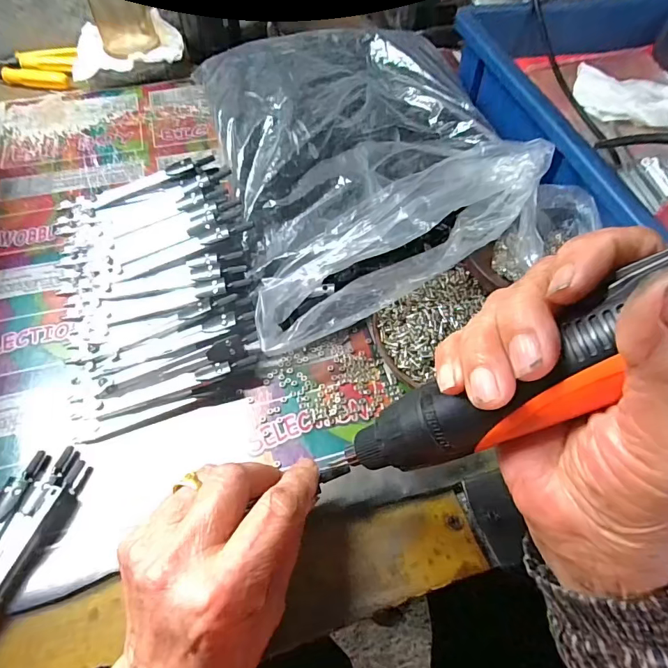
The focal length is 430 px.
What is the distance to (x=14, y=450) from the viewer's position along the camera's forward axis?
27.0cm

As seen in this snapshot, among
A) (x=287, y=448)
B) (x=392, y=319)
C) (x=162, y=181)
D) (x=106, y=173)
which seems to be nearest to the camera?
(x=287, y=448)

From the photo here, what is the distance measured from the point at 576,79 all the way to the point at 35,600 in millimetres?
647

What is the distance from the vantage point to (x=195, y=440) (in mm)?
282

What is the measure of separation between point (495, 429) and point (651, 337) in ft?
0.21

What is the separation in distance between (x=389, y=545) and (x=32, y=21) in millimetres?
624

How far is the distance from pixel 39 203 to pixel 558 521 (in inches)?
17.60

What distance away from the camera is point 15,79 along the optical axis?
0.47 m

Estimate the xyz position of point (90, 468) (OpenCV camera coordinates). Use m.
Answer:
(-0.150, 0.083, 0.267)

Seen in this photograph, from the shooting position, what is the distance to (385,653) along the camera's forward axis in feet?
2.45

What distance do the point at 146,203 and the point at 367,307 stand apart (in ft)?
0.66

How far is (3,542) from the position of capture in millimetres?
232

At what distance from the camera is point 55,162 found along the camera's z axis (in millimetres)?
409

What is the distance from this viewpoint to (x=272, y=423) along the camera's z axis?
28.1 cm

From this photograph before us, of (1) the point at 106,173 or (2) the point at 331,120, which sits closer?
(2) the point at 331,120

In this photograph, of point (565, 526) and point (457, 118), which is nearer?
point (565, 526)

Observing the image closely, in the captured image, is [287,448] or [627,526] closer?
[627,526]

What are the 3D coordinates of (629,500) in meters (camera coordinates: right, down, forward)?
(0.090, 0.051, 0.132)

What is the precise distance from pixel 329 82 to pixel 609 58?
37.6 centimetres

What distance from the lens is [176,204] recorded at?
0.33 m

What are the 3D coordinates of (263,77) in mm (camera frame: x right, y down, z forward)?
(-62, -225, 380)

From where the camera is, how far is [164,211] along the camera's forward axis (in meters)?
0.33

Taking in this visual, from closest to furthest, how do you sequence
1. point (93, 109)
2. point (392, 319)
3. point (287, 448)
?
1. point (287, 448)
2. point (392, 319)
3. point (93, 109)
